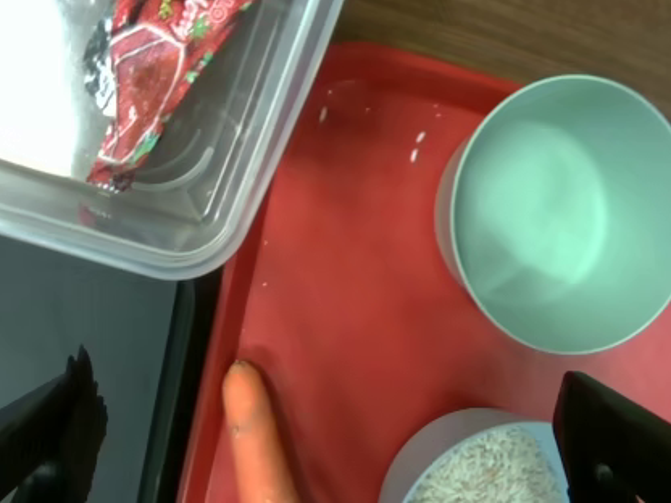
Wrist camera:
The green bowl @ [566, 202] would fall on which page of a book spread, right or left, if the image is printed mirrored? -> Left
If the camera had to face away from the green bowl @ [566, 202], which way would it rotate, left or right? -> Left
